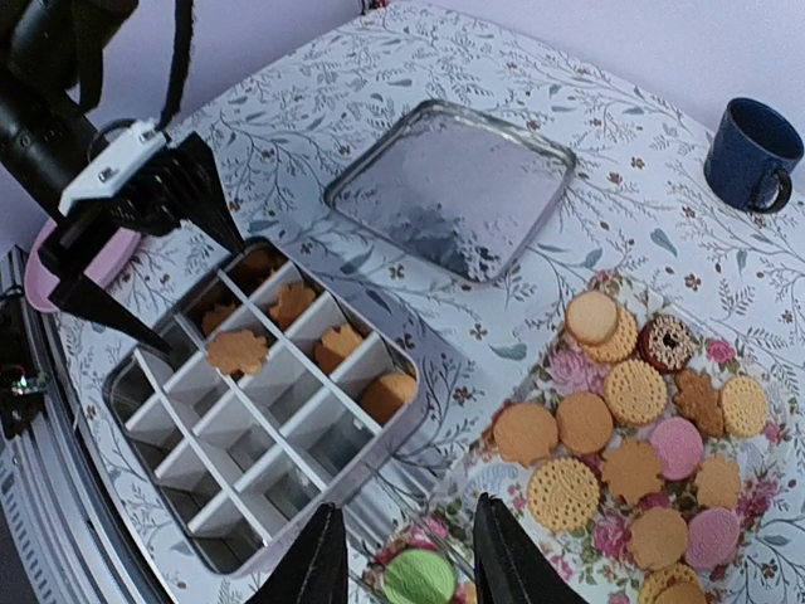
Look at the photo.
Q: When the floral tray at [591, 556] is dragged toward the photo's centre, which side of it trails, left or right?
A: right
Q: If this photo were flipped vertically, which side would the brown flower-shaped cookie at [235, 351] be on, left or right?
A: left
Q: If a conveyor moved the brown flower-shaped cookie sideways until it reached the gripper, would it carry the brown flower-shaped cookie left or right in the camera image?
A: right
